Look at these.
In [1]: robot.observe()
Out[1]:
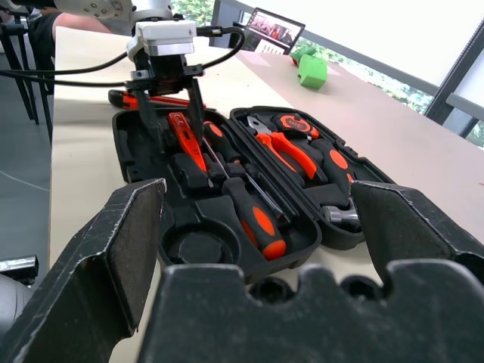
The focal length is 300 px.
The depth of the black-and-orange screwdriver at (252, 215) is 10.5in.
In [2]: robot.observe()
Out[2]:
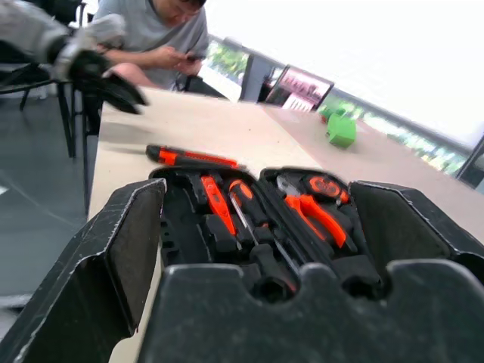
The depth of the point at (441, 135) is 31.2in.
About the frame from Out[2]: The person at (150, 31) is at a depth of 38.3in.
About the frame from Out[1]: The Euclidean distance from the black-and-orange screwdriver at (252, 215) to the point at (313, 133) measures 8.4in.
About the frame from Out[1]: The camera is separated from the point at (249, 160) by 13.2in.
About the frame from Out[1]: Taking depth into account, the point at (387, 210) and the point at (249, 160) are 10.2in apart.
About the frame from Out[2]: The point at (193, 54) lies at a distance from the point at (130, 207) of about 40.5in.
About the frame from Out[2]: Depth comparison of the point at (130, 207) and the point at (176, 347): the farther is the point at (130, 207).
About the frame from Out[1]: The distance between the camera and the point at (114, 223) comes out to 2.5in.
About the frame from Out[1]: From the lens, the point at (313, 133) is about 16.9in away.
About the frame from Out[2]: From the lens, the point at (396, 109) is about 34.4in away.
